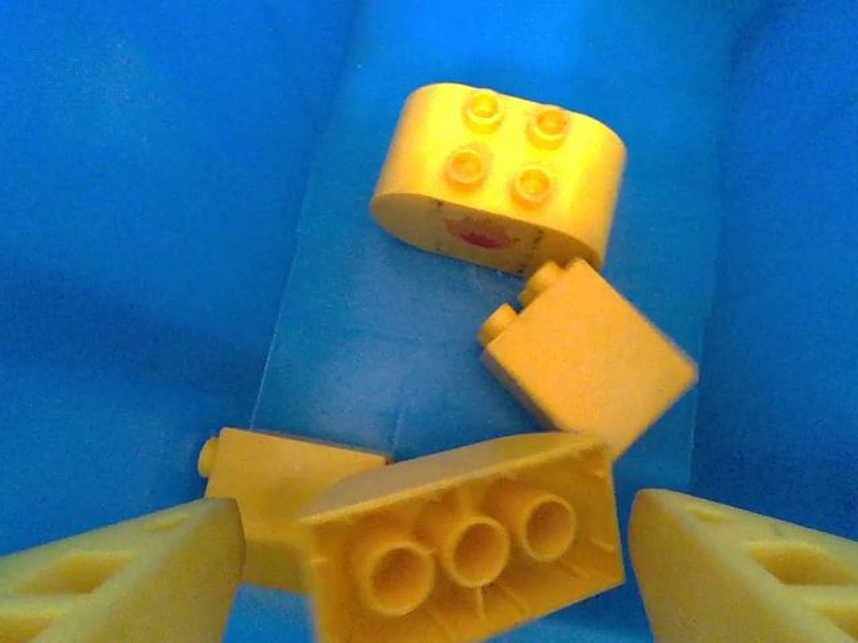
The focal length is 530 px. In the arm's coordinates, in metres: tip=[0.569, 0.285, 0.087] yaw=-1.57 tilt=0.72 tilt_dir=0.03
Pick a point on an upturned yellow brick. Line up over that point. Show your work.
Upturned yellow brick: at (463, 543)
Where the gripper would land: (436, 520)
Offset right in the picture ≈ 0.004 m
Offset up in the picture ≈ -0.003 m
Picture right, in the arm's axes = (cos(yaw), sin(yaw)) = (cos(-1.57), sin(-1.57)) = (0.001, -1.000)
Picture up, in the arm's axes = (-sin(yaw), cos(yaw)) = (1.000, 0.001)
Move = offset right × picture right + offset up × picture up = 0.004 × (0.001, -1.000) + (-0.003) × (1.000, 0.001) = (-0.003, -0.004) m
Target = tip + move = (0.569, 0.285) + (-0.003, -0.004) = (0.566, 0.281) m
Distance to move = √((-0.003)² + (-0.004)²) = 0.005 m
Lined up already (within 0.02 m)? 0.005 < 0.02, so yes
